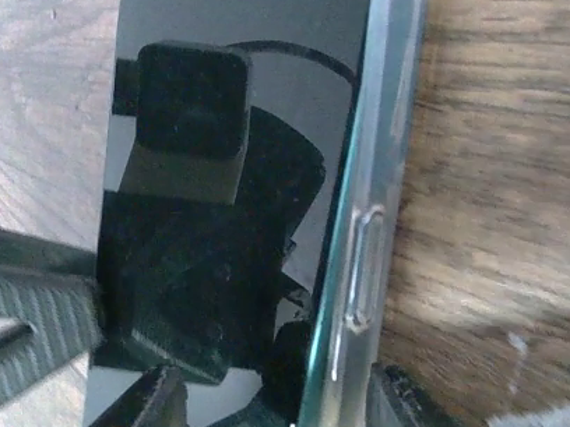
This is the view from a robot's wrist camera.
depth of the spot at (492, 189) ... 8 centimetres
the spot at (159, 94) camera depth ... 11 centimetres
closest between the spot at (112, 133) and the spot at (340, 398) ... the spot at (340, 398)
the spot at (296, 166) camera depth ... 9 centimetres
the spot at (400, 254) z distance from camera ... 9 centimetres
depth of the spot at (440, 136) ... 9 centimetres
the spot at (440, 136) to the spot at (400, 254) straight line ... 2 centimetres
